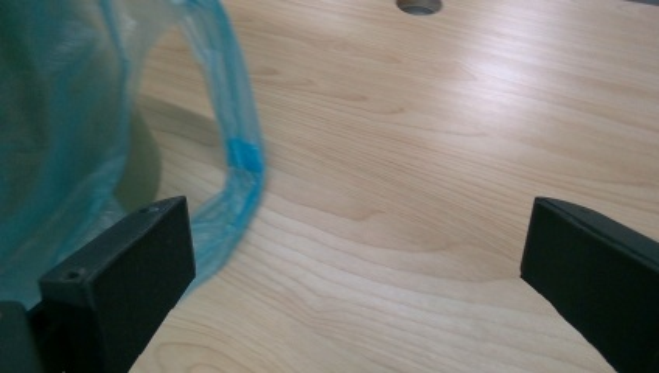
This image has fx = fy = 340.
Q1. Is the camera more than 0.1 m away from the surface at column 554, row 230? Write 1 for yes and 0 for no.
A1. 0

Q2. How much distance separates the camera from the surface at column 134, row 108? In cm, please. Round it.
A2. 29 cm

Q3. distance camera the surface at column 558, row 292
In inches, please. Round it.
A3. 3 in

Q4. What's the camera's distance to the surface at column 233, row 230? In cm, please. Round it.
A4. 22 cm

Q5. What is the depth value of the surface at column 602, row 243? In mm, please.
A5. 67 mm

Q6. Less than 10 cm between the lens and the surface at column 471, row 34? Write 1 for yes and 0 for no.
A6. 0

